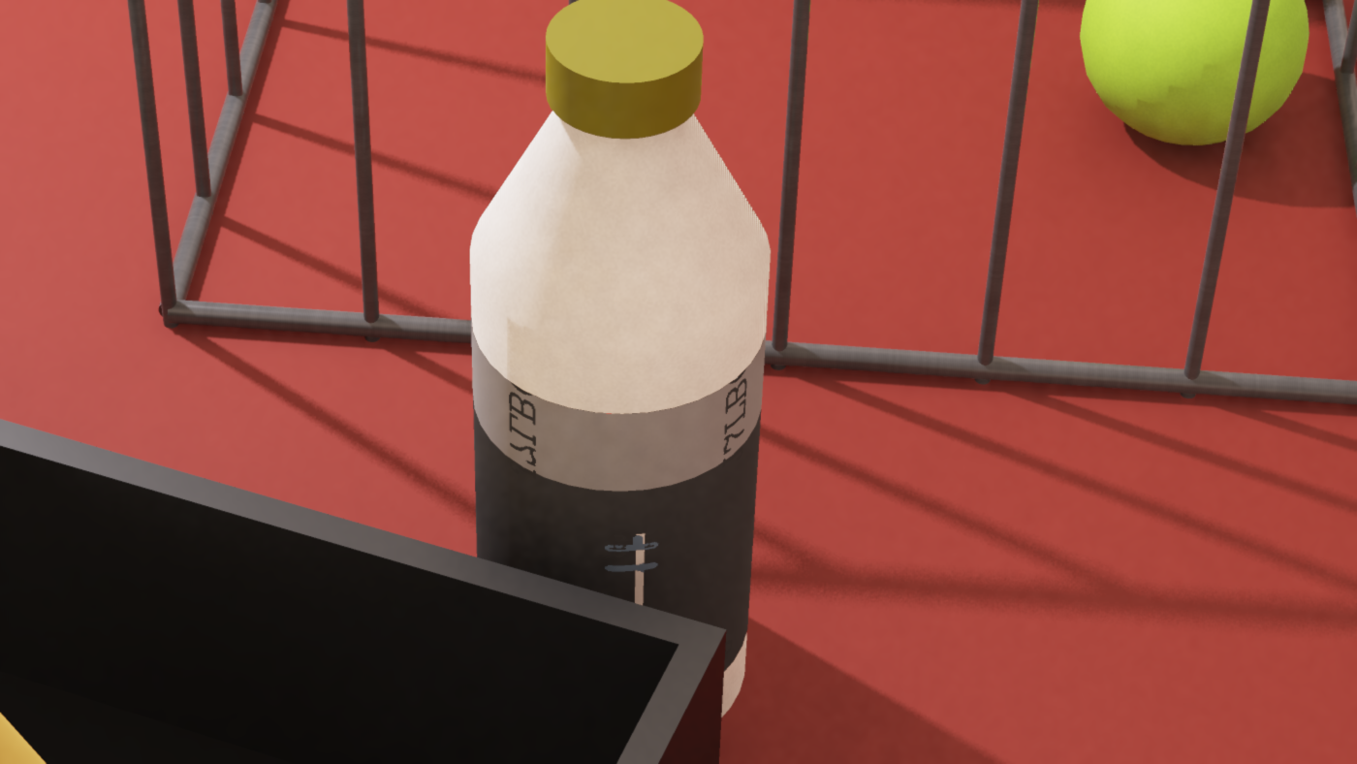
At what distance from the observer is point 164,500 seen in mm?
611

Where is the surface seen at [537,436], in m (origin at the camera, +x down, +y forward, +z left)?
(0.011, 0.602, 0.028)

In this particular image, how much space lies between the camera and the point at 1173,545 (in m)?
0.71

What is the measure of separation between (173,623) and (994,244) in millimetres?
223

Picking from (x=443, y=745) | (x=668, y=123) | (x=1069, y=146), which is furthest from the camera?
(x=1069, y=146)

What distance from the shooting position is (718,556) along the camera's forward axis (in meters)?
0.63

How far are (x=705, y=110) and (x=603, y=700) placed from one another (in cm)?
28.0

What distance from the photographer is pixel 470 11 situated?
875 mm

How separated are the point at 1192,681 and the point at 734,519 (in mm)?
124

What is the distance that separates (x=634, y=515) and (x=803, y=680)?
0.09m

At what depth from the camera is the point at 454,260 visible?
78.8 centimetres

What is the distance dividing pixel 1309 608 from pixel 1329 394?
0.07 m

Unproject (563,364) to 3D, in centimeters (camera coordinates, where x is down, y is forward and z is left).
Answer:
(-0.4, 58.5, 2.2)

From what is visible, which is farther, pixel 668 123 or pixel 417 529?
pixel 417 529

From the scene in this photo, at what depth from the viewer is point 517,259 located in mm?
585

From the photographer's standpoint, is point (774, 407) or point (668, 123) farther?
point (774, 407)

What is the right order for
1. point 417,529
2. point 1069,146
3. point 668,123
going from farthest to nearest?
point 1069,146, point 417,529, point 668,123

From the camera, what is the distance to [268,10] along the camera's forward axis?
2.827 ft

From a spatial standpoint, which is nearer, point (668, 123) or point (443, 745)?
point (668, 123)

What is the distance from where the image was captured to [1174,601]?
27.58 inches

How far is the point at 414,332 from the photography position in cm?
75.8

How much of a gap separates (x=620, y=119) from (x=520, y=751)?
0.14m

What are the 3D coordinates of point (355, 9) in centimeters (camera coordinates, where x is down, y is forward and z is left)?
(-8.7, 69.5, 7.5)
